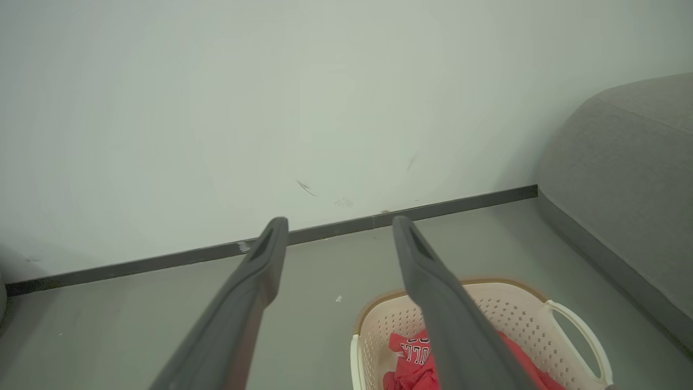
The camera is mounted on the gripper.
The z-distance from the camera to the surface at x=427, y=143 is 608 mm.
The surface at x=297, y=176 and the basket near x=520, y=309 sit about 485 mm from each other.
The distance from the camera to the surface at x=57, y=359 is 528 mm.
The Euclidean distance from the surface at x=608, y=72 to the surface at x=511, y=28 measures 278 mm.
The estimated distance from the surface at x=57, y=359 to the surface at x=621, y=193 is 1142 mm.
